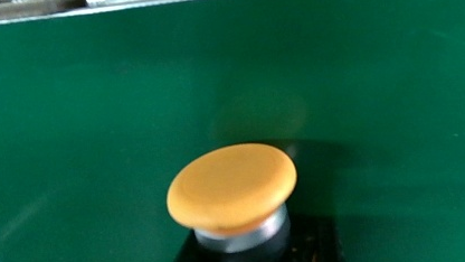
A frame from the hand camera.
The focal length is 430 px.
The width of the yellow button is 1.6 inches.
